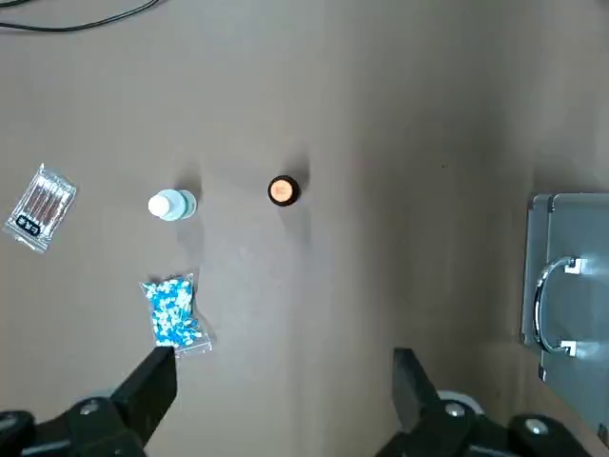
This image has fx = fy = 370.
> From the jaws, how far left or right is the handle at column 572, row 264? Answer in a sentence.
The lateral shift required before the jaws line up with the handle at column 572, row 264 is 30.9 cm right.
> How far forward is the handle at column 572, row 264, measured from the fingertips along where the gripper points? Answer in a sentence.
The handle at column 572, row 264 lies ahead of the gripper tips, along the gripper axis, by 26.8 cm.
